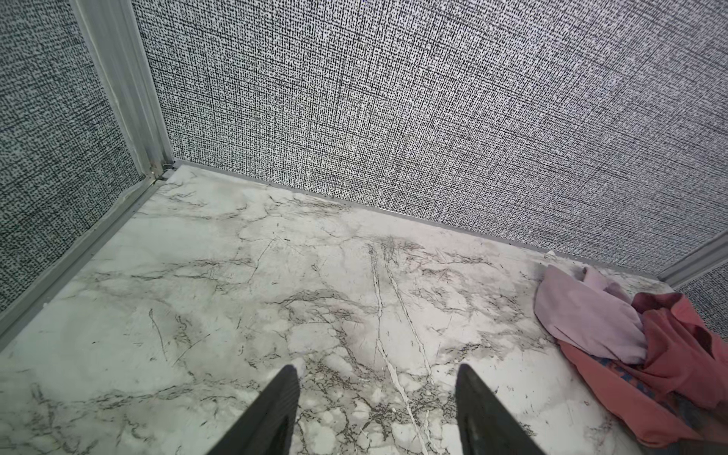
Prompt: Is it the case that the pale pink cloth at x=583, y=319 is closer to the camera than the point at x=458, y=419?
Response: No.

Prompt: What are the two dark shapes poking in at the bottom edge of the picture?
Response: The gripper's fingers

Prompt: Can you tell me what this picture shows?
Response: A gripper's two dark fingers reach over a white marble-patterned surface enclosed by speckled grey panels, with a pile of pink and red cloths at the right.

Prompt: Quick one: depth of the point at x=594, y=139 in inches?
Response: About 17.5 in.

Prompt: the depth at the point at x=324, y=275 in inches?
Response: About 14.4 in.

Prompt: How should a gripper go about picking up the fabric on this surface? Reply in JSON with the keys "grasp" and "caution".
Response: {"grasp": "pinch a raised fold of the fabric between the fingers and lift slowly", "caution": "the pieces overlap, so lifting one may drag the others along"}

